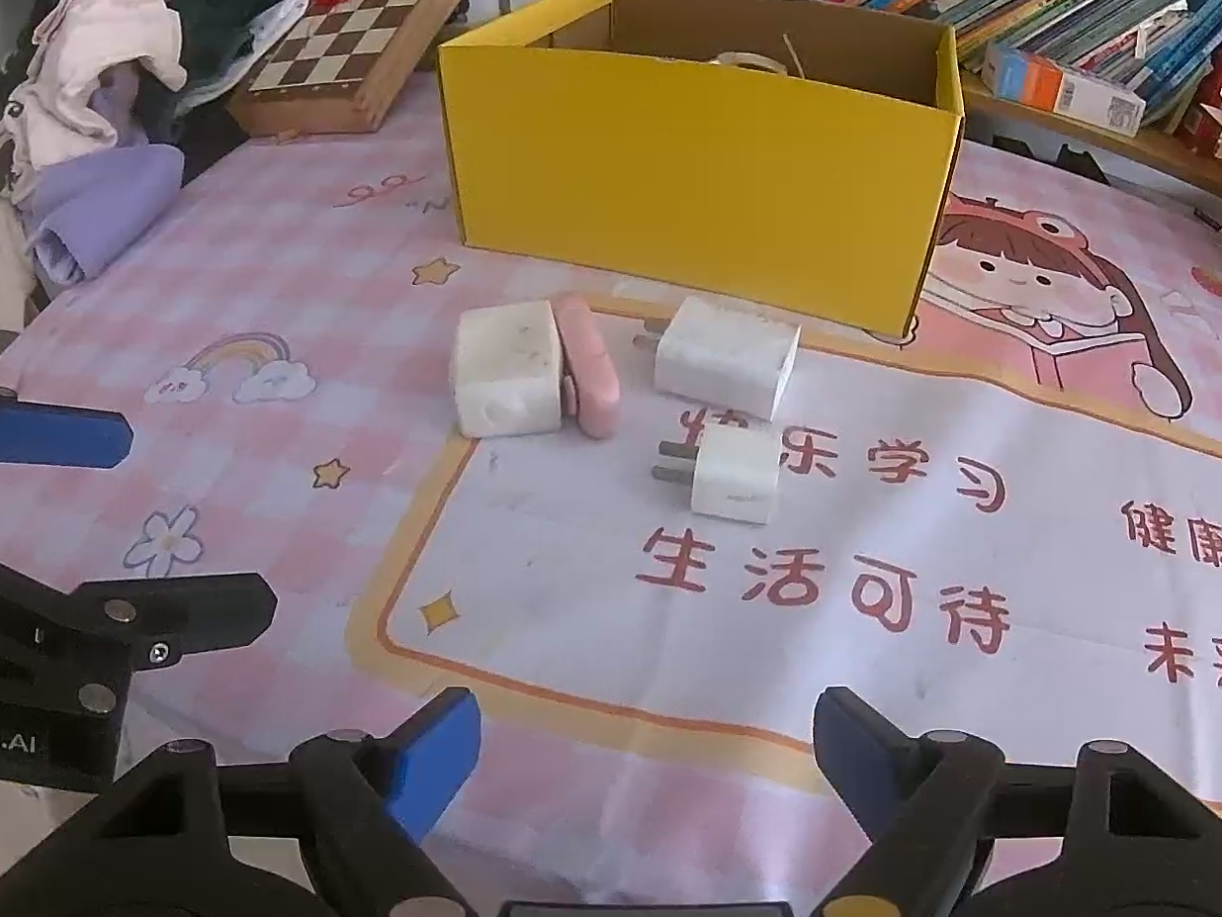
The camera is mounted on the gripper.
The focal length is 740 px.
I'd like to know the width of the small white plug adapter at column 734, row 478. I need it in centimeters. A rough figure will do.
Roughly 3 centimeters
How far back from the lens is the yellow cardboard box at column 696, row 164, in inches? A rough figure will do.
Roughly 12 inches
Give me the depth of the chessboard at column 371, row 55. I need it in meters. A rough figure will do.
Roughly 0.47 meters
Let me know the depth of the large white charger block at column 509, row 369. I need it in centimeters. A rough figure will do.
Roughly 28 centimeters
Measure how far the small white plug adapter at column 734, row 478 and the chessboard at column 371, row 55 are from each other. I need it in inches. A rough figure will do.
Roughly 19 inches
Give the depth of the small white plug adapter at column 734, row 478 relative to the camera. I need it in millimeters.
Roughly 251 millimeters
